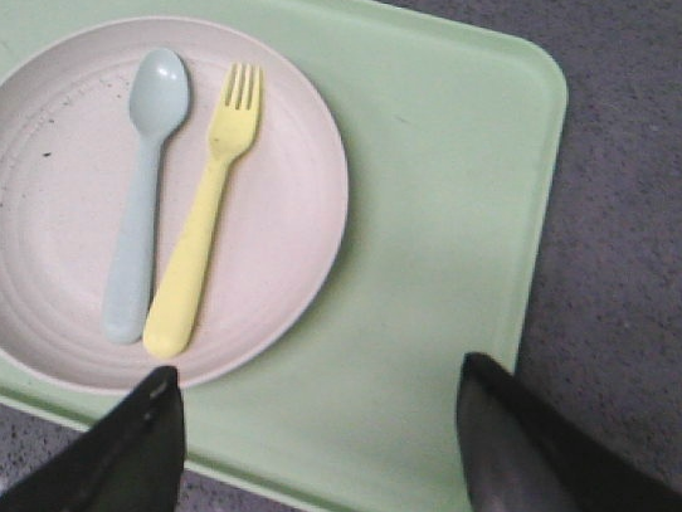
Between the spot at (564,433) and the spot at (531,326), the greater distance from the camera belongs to the spot at (531,326).
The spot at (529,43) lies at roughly 34.7 cm from the camera.
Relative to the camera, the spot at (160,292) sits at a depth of 29.9 cm.
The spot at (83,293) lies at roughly 30.3 cm from the camera.
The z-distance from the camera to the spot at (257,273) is 30.9 cm.
